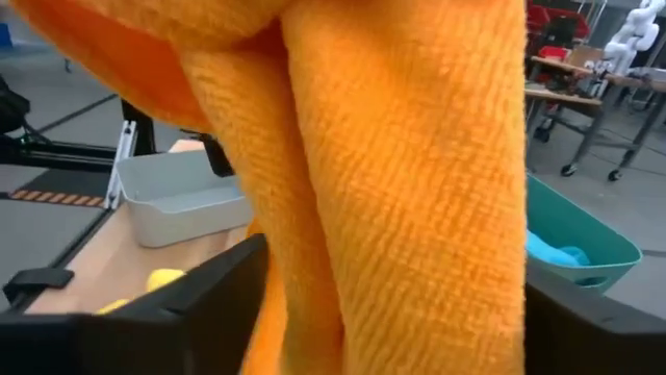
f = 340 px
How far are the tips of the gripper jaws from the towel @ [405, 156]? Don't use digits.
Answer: Five centimetres.
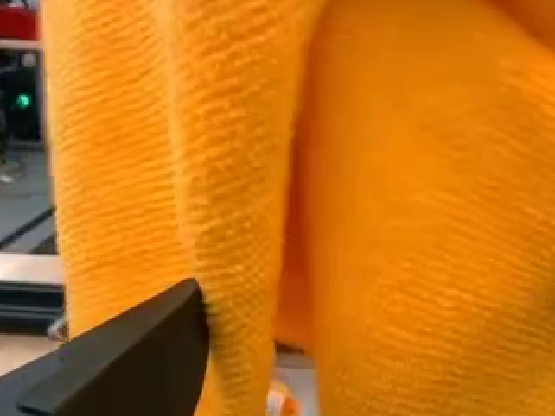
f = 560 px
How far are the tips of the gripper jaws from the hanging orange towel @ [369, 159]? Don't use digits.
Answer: Three centimetres.
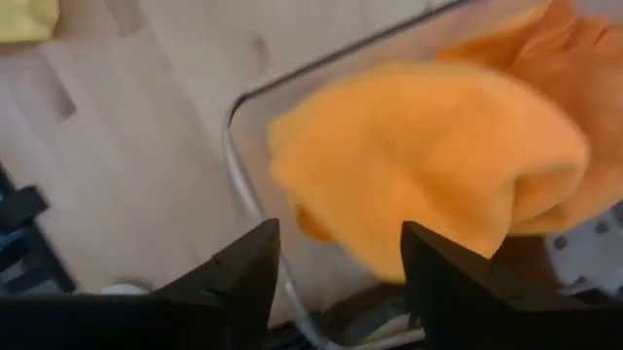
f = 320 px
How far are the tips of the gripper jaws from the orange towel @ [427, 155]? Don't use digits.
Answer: Seven centimetres.
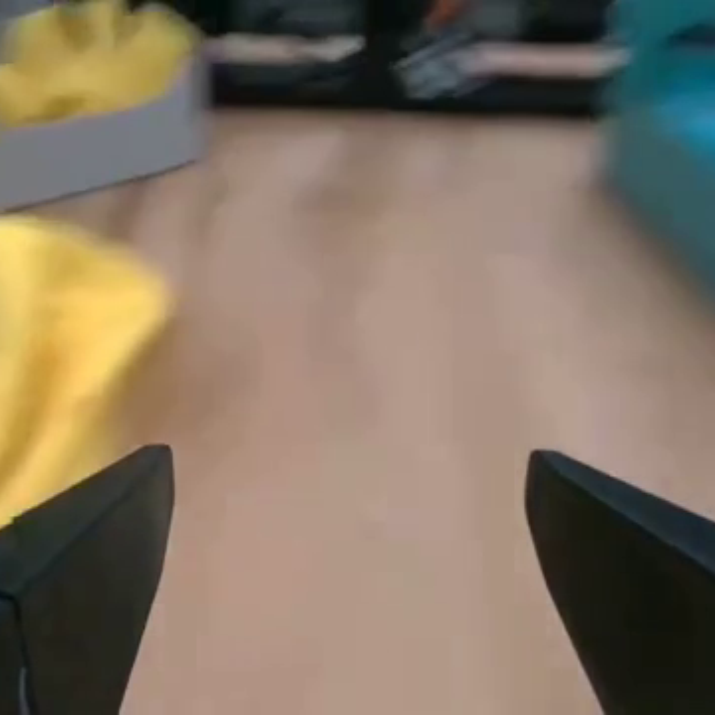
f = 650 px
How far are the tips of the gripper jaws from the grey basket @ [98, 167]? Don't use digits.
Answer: Thirty-nine centimetres.
